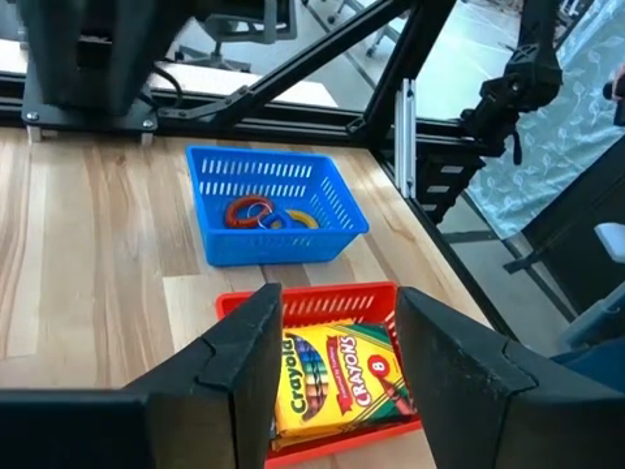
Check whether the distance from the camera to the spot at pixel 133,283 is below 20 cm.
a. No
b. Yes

a

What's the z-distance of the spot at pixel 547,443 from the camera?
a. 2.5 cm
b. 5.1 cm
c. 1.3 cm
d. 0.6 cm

b

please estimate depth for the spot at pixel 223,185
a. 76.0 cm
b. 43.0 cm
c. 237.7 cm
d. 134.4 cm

b

